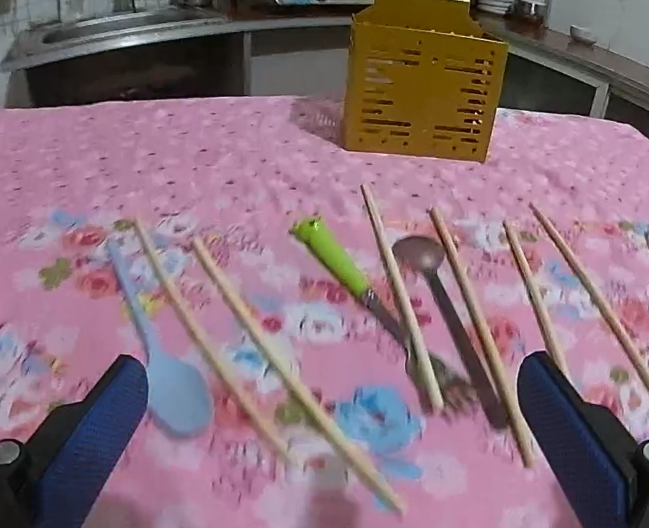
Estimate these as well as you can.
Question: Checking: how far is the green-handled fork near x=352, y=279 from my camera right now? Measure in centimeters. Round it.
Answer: 28

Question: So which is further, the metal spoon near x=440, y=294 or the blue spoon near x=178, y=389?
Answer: metal spoon

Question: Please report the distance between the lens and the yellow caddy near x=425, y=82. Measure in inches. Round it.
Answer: 16

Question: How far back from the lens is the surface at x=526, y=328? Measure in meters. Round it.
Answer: 0.26

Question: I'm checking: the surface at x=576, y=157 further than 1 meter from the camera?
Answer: no

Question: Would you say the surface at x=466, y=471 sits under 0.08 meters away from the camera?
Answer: no

